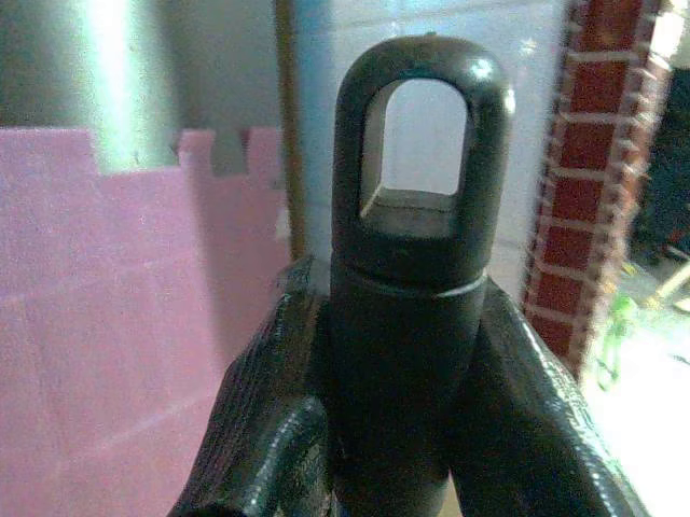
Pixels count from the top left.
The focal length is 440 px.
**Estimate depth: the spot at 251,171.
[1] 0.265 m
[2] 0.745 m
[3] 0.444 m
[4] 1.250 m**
3

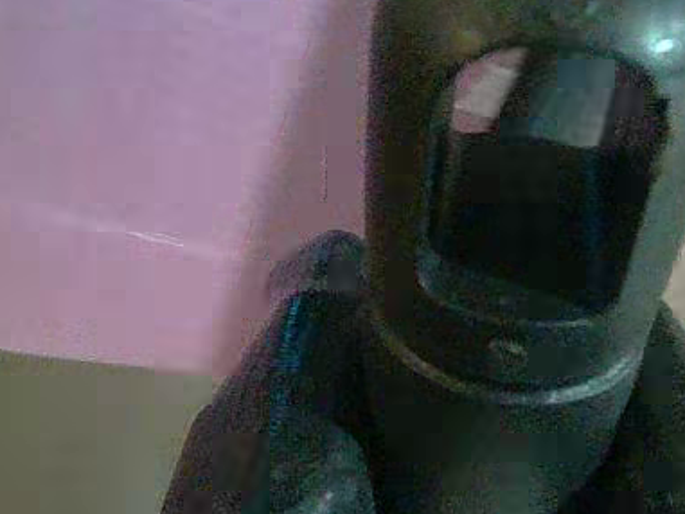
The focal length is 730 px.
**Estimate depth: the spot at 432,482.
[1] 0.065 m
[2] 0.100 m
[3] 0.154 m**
1

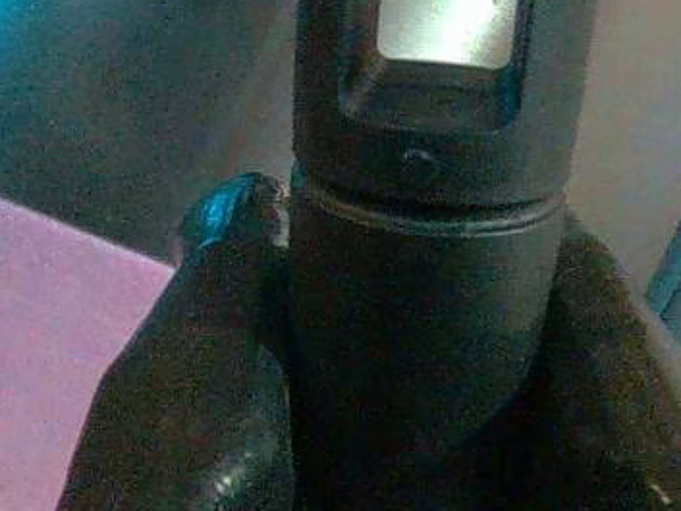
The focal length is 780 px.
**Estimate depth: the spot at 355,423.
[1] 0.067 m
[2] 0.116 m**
1

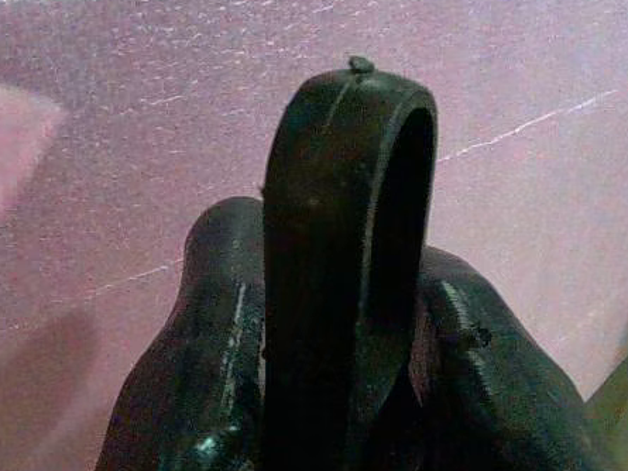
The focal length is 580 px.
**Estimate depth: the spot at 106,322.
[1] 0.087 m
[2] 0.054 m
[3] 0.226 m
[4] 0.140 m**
4

